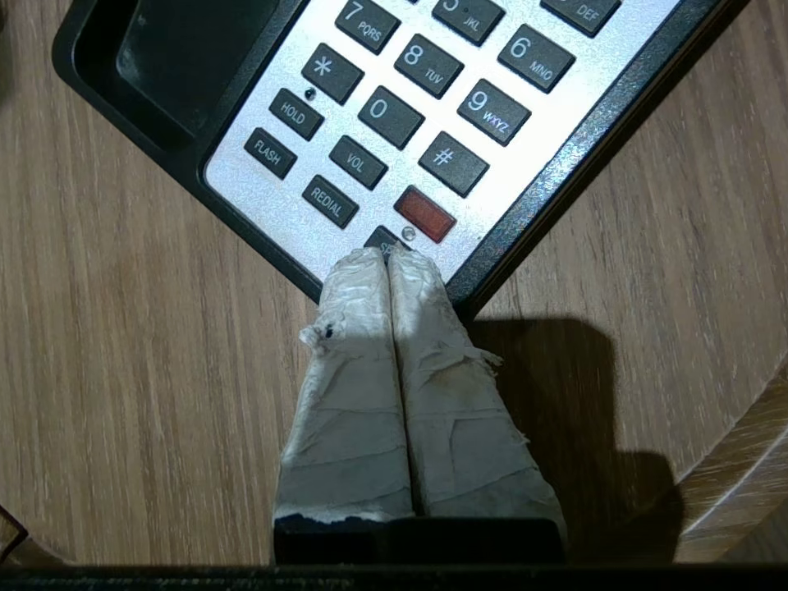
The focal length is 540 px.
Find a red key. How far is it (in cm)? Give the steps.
Pixel: (415, 206)
Edges: (401, 195), (447, 232)
Span in the image = sqrt((447 - 401)^2 + (232 - 195)^2) = 59 px
Real span: about 1.4 cm
Distance from the camera = focal length * real span / span in the image = 540 * 1.4 / 59 = 12.8 cm
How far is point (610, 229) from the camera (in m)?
0.15
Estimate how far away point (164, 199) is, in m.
0.18
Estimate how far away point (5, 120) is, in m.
0.20
